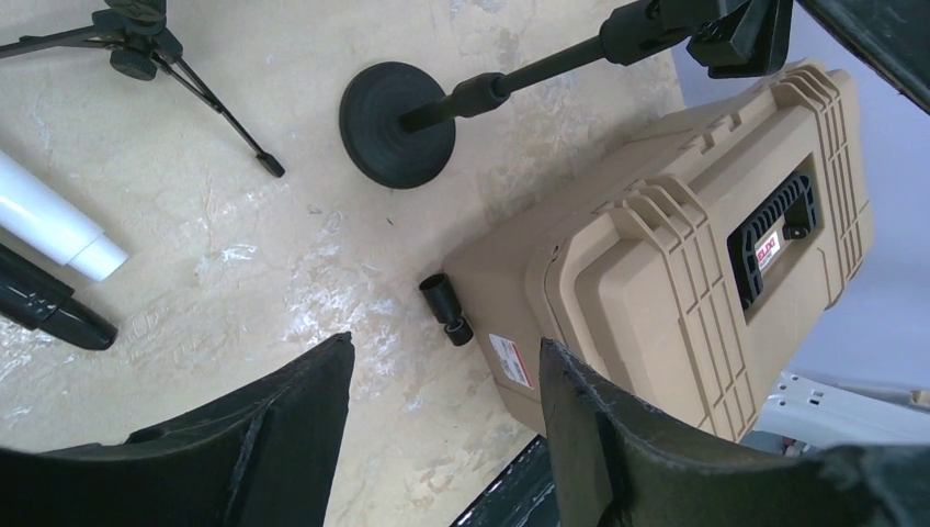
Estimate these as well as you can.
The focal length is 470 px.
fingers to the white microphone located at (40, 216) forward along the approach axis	12.3 centimetres
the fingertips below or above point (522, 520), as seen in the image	above
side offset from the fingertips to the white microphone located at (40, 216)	24.3 centimetres left
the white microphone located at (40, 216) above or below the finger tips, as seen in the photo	above
